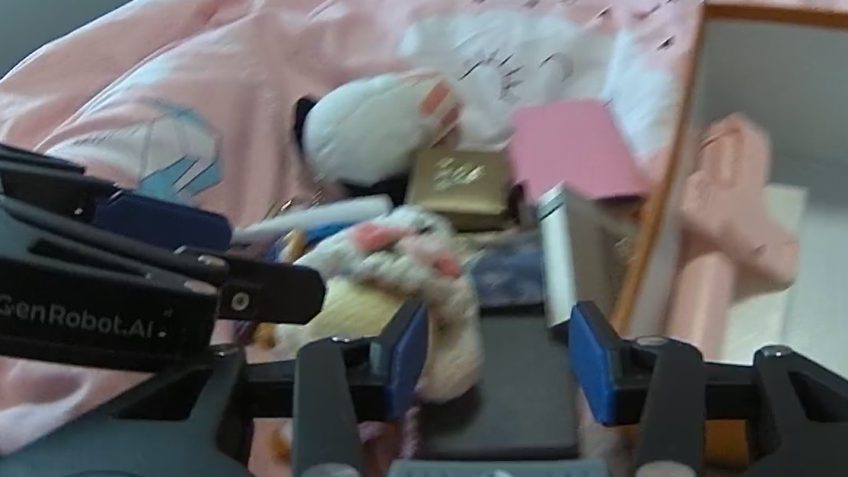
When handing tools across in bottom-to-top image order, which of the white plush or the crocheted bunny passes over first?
The crocheted bunny
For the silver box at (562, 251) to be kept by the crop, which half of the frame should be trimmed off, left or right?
Left
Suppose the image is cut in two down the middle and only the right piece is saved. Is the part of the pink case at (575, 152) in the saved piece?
Yes
